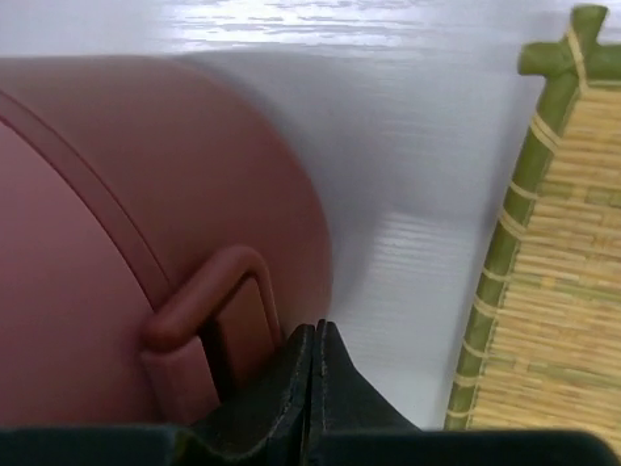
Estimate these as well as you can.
Of the spot at (208, 362) and the spot at (542, 164), the one with the larger depth is the spot at (542, 164).
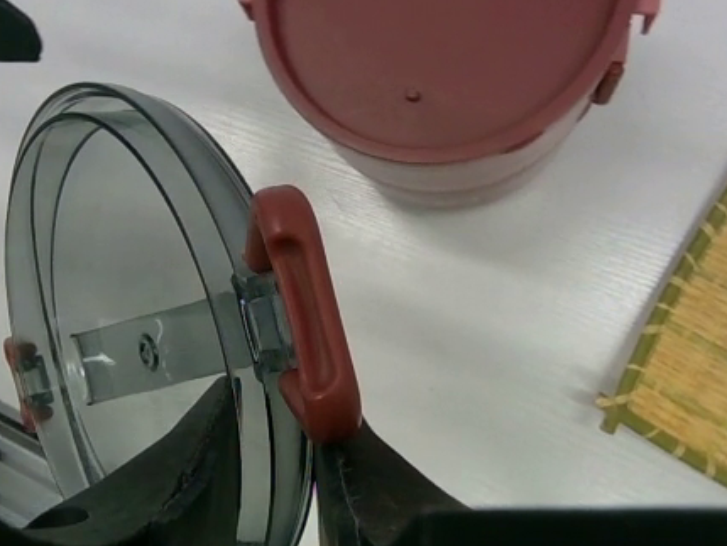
Of the spot at (491, 100) and the spot at (26, 198), the one with the larger depth is the spot at (491, 100).
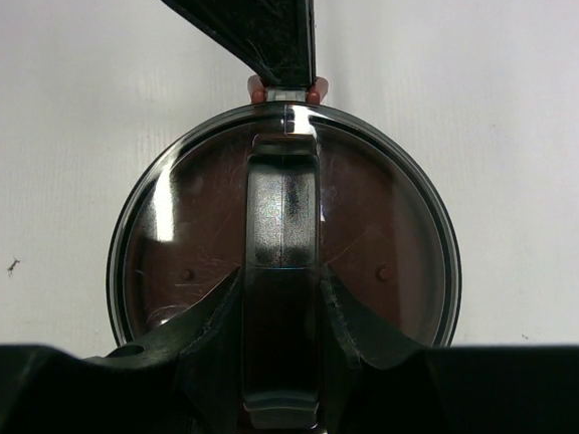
Of the spot at (167, 246) and the spot at (216, 389), the one with the larger depth is the spot at (167, 246).
